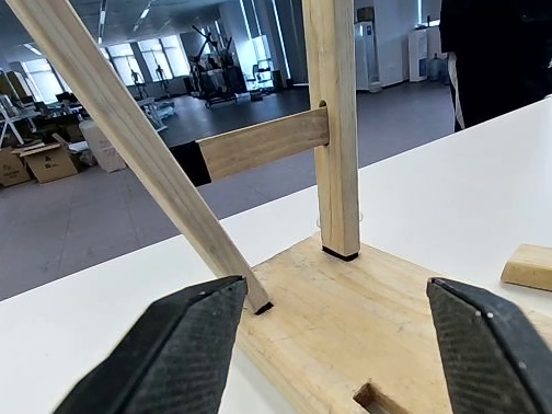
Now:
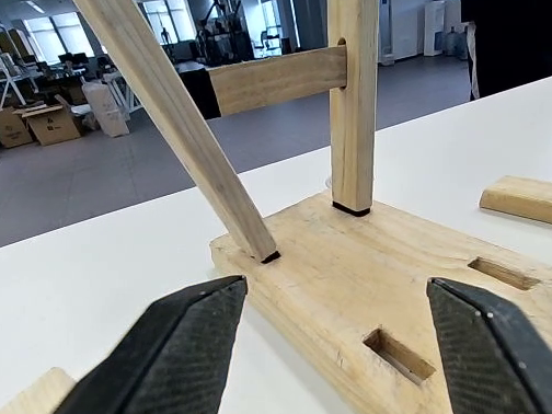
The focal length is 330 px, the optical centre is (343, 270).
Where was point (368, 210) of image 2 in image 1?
[356, 255]
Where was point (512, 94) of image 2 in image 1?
[495, 125]
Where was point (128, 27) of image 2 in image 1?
[120, 114]
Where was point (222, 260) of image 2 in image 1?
hidden
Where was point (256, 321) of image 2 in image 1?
[252, 373]
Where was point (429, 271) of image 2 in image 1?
[416, 319]
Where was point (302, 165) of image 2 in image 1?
[294, 205]
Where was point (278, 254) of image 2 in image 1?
[270, 304]
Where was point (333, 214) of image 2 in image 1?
[323, 258]
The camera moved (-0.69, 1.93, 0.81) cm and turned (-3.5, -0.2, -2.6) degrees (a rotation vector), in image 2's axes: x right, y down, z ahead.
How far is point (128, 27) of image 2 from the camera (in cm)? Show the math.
In image 1: (120, 114)
Lens distortion: small
Without the rotation = (120, 114) rotated by (3.5, 0.2, 2.6) degrees = (122, 79)
Shift in y = 79 − 27 = 52 px
Pixels from centre = 79 − 270 = -191 px
Depth = (focal length × move down − pixels from centre × move ahead) / shift = (330 × 1.93 − (-191) × 0.81) / 52 = (636.9 − (-154.71)) / 52 = 791.61 / 52 = 15.2 cm
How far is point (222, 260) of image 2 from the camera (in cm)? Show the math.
In image 1: hidden, so can't triangulate
Estimated depth ≈ 25.3 cm
